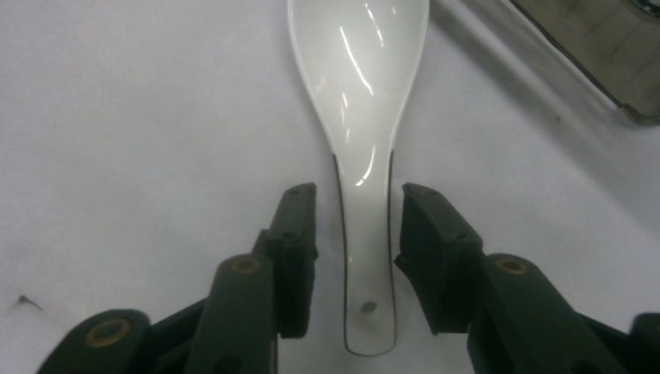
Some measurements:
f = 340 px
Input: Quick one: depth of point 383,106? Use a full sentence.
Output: In this image, the depth of point 383,106 is roughly 9.0 cm.
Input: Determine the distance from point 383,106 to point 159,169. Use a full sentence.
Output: Going straight from point 383,106 to point 159,169 covers 8.3 cm.
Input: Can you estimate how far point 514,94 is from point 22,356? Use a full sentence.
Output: The Euclidean distance from point 22,356 to point 514,94 measures 20.2 cm.
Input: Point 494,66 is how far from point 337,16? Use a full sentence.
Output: Measured in 3D, the distance from point 337,16 to point 494,66 is 6.3 cm.
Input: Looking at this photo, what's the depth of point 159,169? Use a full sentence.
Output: The z-distance from the camera to point 159,169 is 12.1 cm.
